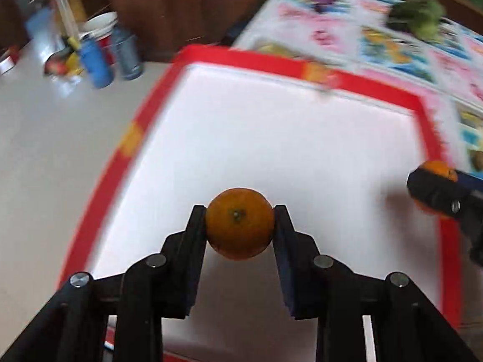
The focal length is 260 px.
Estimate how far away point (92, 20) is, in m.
1.446
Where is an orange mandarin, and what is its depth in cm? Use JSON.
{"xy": [240, 223], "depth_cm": 10.3}
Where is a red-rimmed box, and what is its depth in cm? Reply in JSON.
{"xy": [282, 71], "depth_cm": 24.9}
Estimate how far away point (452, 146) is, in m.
0.215
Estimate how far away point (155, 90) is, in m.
0.212
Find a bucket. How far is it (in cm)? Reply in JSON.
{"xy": [105, 43], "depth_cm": 137.5}
